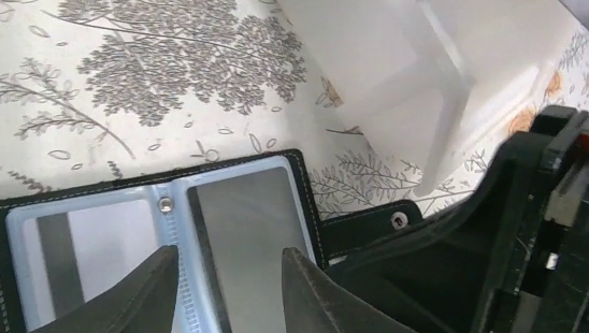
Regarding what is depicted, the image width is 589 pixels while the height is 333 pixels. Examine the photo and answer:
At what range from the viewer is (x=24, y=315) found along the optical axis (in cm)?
17.2

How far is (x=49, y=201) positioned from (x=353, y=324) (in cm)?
15.2

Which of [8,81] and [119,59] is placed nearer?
[8,81]

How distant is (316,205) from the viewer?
253 mm

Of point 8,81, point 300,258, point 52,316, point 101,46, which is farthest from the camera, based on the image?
point 101,46

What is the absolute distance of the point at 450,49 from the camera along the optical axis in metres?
0.32

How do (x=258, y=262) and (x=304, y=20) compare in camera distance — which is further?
(x=304, y=20)

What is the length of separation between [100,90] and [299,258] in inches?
5.47

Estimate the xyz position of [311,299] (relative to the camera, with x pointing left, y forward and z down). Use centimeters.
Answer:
(-0.3, 9.8, 2.8)

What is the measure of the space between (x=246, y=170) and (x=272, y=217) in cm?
2.7

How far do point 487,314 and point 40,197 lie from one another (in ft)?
0.59

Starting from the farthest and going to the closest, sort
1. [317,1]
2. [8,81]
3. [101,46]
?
[317,1]
[101,46]
[8,81]

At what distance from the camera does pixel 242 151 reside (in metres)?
0.24

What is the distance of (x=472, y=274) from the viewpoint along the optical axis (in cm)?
17.0

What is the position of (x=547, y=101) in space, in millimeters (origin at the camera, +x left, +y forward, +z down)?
(-178, 355, -45)

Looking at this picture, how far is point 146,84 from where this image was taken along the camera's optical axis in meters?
0.22

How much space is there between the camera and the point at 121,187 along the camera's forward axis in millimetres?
204

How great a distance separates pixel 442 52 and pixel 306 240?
0.10 m

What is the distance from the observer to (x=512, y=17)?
287mm

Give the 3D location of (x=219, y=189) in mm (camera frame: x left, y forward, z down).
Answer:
(36, 219, 11)

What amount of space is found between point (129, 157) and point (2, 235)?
0.07m

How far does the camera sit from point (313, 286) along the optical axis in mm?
107
